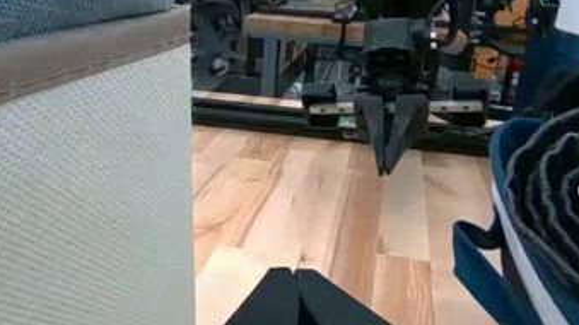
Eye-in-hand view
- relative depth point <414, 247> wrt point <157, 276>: 26 centimetres
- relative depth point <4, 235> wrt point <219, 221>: -35 centimetres
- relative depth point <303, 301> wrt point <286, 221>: -37 centimetres
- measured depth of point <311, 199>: 50 centimetres
